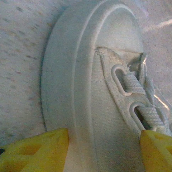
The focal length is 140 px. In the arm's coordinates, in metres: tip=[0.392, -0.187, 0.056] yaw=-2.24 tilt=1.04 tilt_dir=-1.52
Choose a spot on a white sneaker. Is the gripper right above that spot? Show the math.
White sneaker: at (81, 90)
Spot straight below the gripper: (102, 136)
Offset right in the image ≈ -0.013 m
Offset up in the image ≈ 0.031 m
Image right, in the arm's axes = (cos(yaw), sin(yaw)) = (cos(-2.24), sin(-2.24)) = (-0.620, -0.784)
Image up, in the arm's axes = (-sin(yaw), cos(yaw)) = (0.784, -0.620)
Move = offset right × image right + offset up × image up = -0.013 × (-0.620, -0.784) + 0.031 × (0.784, -0.620) = (0.032, -0.009) m
Goal = tip + move = (0.392, -0.187) + (0.032, -0.009) = (0.424, -0.196) m
Distance to move = √(0.032² + (-0.009)²) = 0.033 m
Lined up (within 0.02 m)? 0.033 ≥ 0.02, so no
